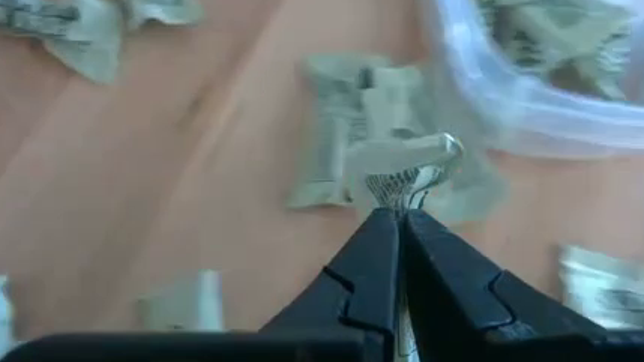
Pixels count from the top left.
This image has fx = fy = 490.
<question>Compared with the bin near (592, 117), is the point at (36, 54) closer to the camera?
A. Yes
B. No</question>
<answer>B.</answer>
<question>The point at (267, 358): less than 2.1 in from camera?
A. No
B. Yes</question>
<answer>B.</answer>
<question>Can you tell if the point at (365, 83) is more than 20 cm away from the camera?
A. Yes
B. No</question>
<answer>B.</answer>
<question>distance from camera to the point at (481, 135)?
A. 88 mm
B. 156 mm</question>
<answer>B.</answer>
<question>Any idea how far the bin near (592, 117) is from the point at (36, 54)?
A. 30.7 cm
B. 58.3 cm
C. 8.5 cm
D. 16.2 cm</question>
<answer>D.</answer>
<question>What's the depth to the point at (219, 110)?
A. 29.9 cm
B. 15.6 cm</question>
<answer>B.</answer>
